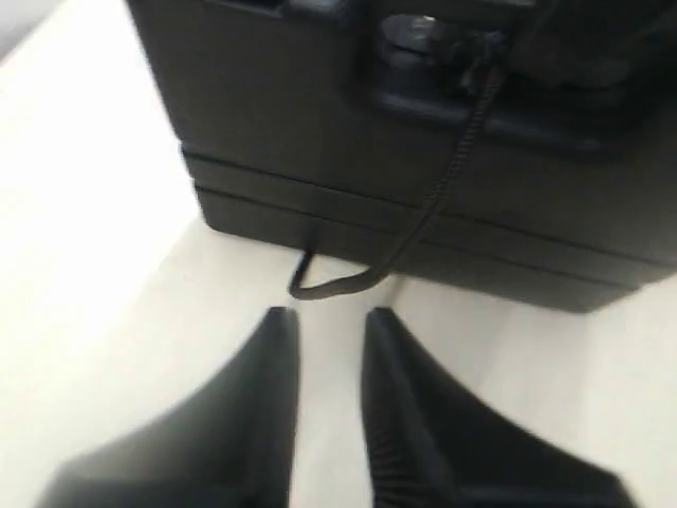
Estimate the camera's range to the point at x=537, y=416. 32.7cm
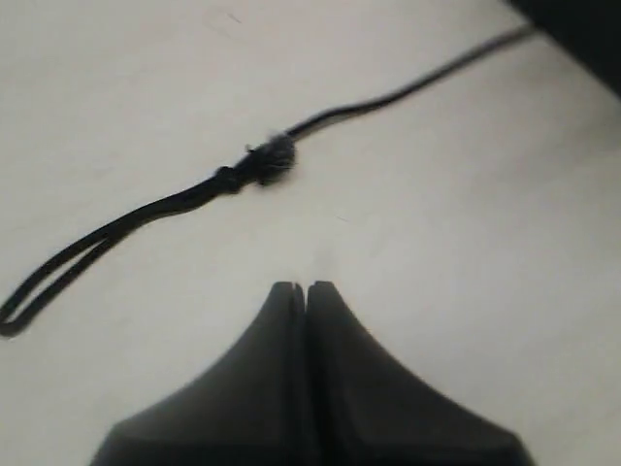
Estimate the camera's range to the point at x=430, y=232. 36.5cm
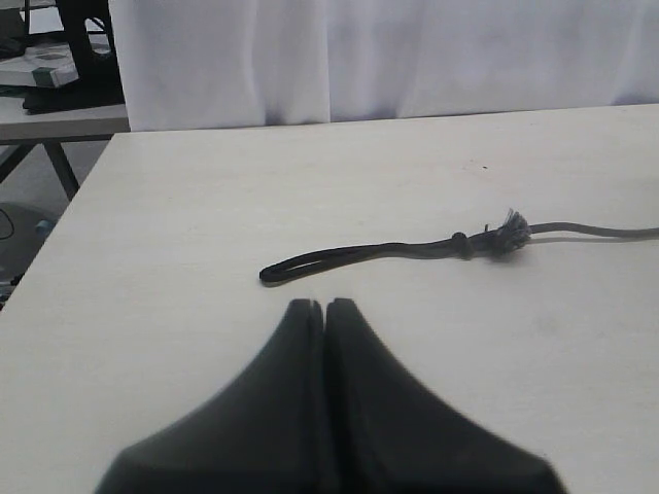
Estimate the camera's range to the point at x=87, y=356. 35.9cm
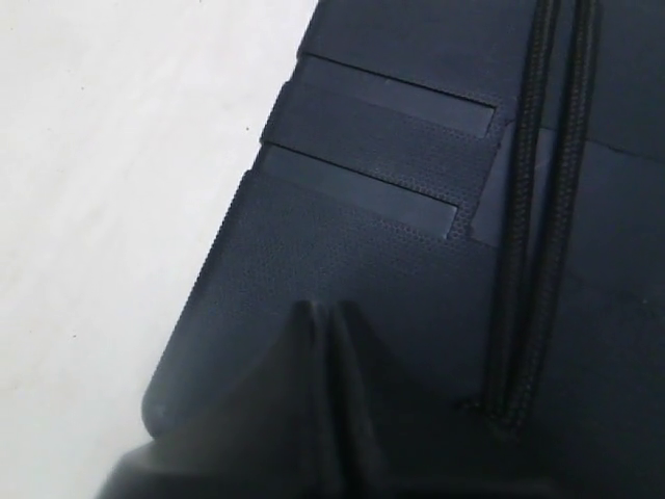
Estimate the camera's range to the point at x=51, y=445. 25.1cm
